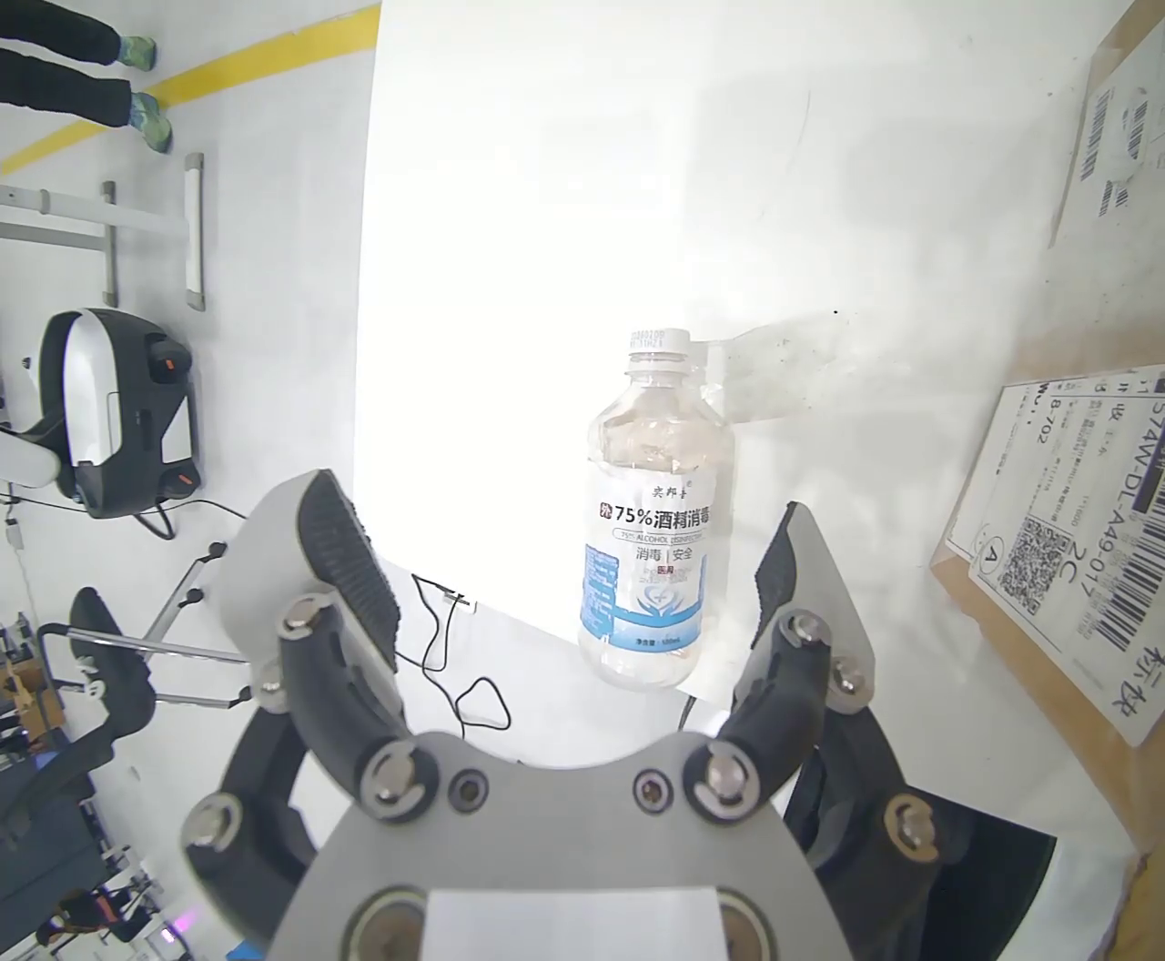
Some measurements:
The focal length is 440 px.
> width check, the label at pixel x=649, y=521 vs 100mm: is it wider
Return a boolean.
false
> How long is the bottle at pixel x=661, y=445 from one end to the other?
about 173mm
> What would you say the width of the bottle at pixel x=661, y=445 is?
about 62mm
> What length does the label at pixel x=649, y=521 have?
about 88mm
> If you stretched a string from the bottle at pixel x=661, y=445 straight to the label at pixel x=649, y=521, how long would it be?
about 36mm
